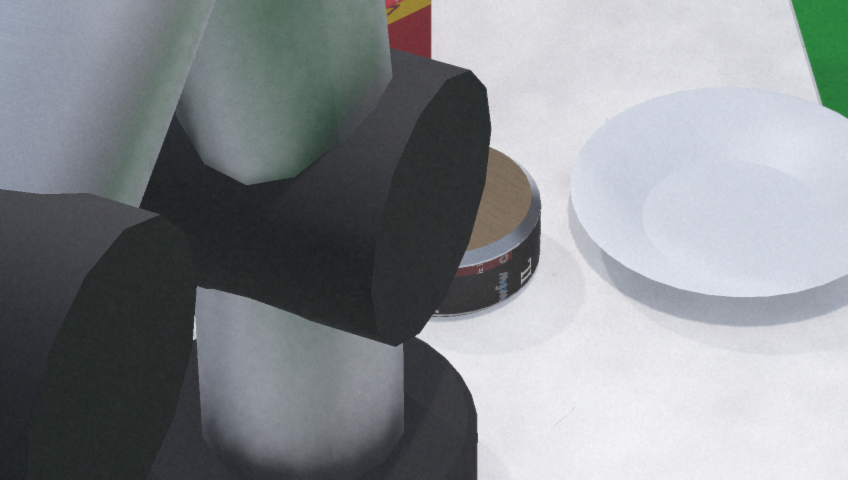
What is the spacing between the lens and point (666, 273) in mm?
1536

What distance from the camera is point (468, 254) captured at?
1517mm

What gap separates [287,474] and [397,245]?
0.133m

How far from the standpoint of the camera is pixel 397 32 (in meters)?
1.587

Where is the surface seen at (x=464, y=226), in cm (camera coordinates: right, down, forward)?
(1.5, -0.5, 137.9)

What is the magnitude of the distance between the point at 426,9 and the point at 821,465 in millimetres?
276

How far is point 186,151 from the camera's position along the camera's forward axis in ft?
4.322

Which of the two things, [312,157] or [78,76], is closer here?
[78,76]

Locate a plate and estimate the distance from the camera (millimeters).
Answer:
(720,191), 1594 millimeters

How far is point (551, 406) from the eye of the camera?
4.908 ft

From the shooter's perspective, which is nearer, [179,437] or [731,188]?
[179,437]

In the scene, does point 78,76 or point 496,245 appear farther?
point 496,245

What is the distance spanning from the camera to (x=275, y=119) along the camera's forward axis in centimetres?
128.2

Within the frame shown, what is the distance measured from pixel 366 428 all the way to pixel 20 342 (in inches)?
15.03

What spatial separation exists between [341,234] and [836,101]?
1.666 metres

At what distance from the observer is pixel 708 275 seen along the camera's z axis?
1.550 m

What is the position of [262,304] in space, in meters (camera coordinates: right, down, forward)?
(-0.060, 0.024, 1.351)

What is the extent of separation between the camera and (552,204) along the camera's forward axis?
159.5cm
